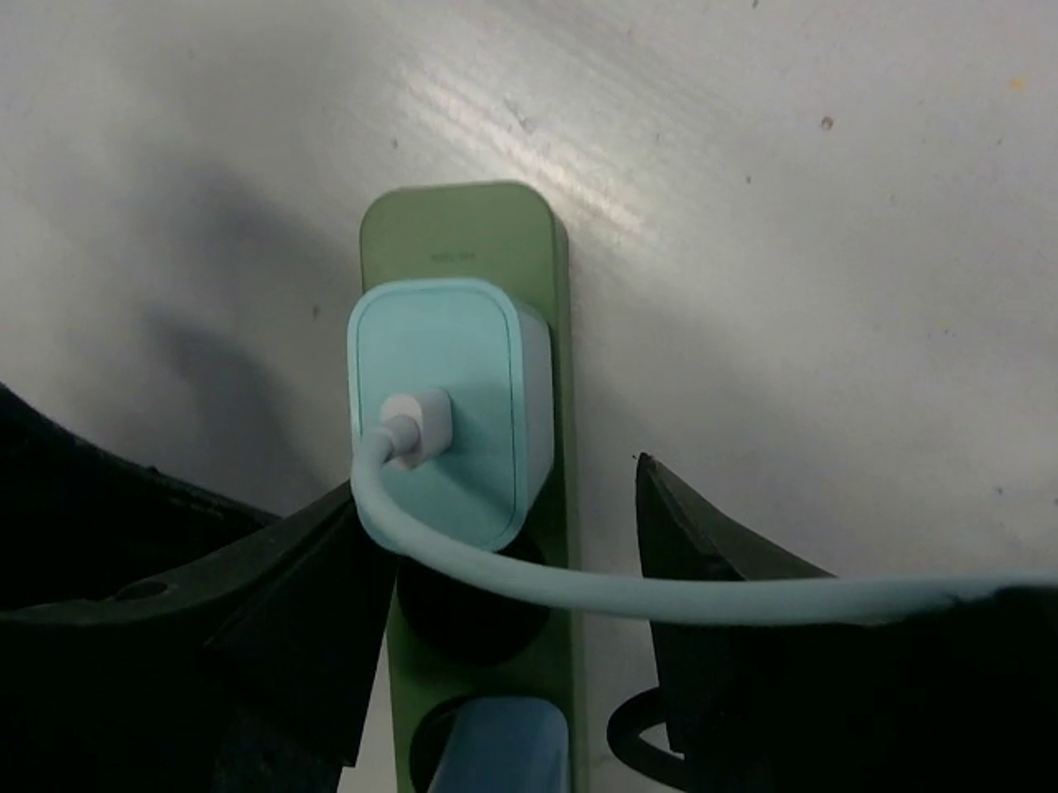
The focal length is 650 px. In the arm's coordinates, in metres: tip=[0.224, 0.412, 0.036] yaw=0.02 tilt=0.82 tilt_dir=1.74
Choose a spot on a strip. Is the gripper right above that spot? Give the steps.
Strip: pixel (465, 223)
Where the gripper would land: (519, 473)
Offset right in the picture ≈ -0.012 m
Offset up in the picture ≈ 0.056 m
Picture right, in the arm's axes = (cos(yaw), sin(yaw)) = (cos(0.02), sin(0.02)) = (1.000, 0.020)
Picture up, in the arm's axes = (-sin(yaw), cos(yaw)) = (-0.020, 1.000)
Move = offset right × picture right + offset up × picture up = -0.012 × (1.000, 0.020) + 0.056 × (-0.020, 1.000) = (-0.013, 0.056) m
Target = tip + move = (0.224, 0.412) + (-0.013, 0.056) = (0.211, 0.468) m
Distance to move = √((-0.013)² + 0.056²) = 0.057 m
Lined up (within 0.02 m)? 0.057 ≥ 0.02, so no
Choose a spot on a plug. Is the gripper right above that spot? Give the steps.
Plug: pixel (438, 380)
Where the gripper would land: (519, 473)
Offset right in the picture ≈ -0.002 m
Offset up in the picture ≈ 0.024 m
Picture right, in the arm's axes = (cos(yaw), sin(yaw)) = (cos(0.02), sin(0.02)) = (1.000, 0.020)
Picture up, in the arm's axes = (-sin(yaw), cos(yaw)) = (-0.020, 1.000)
Move = offset right × picture right + offset up × picture up = -0.002 × (1.000, 0.020) + 0.024 × (-0.020, 1.000) = (-0.002, 0.024) m
Target = tip + move = (0.224, 0.412) + (-0.002, 0.024) = (0.222, 0.436) m
Distance to move = √((-0.002)² + 0.024²) = 0.024 m
Lined up (within 0.02 m)? 0.024 ≥ 0.02, so no
